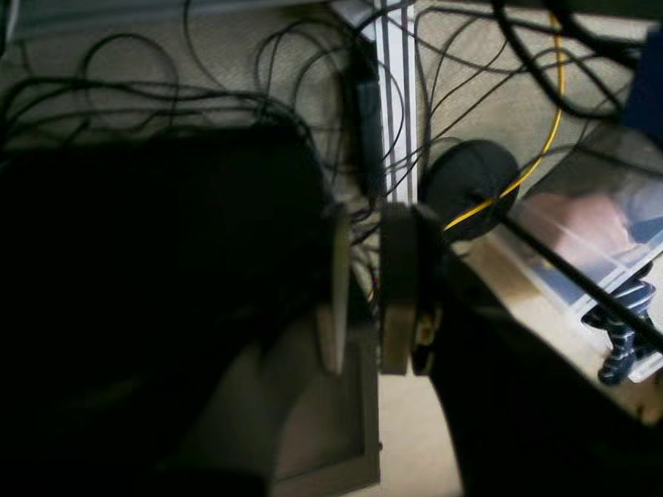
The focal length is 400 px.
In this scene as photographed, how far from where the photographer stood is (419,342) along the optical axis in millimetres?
94

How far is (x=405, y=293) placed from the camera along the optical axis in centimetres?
9.0

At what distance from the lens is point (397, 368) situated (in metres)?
0.097

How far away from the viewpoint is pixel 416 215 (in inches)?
3.91

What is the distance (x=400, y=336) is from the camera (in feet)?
0.306
